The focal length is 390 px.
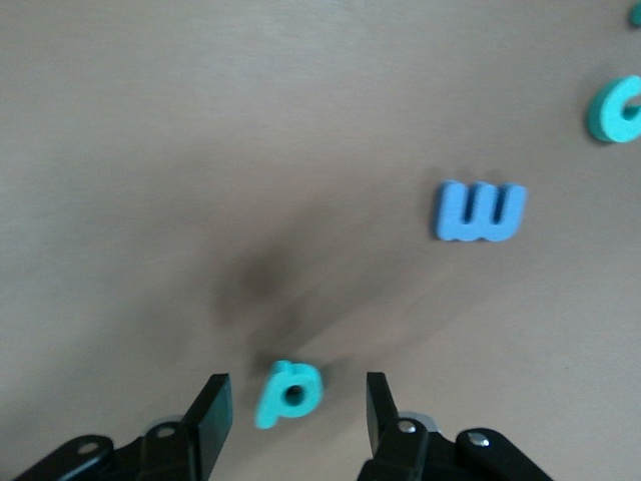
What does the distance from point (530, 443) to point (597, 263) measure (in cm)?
11.1

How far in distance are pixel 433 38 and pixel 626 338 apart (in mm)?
188

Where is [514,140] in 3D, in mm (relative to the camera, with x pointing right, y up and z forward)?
(78, 43, 158)

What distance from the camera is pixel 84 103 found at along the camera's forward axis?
0.125 metres

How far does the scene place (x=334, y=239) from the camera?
0.516ft

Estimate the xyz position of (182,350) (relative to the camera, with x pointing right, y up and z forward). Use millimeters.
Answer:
(-59, -44, 161)

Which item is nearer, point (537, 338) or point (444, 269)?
point (444, 269)

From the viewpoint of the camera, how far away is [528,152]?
0.527ft

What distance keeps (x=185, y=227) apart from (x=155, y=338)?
49 mm

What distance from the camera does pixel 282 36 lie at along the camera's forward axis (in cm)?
13.0

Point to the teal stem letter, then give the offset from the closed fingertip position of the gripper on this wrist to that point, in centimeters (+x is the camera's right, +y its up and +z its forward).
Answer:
[289,392], offset (-0.5, -0.5, 1.2)

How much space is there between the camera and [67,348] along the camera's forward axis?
0.152 meters

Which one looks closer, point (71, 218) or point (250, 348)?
point (71, 218)

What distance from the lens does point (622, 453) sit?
0.238 metres

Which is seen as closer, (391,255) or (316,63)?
(316,63)

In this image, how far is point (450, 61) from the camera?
143 millimetres

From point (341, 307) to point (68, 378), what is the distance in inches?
4.52

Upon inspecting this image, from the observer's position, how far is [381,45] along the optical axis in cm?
13.6
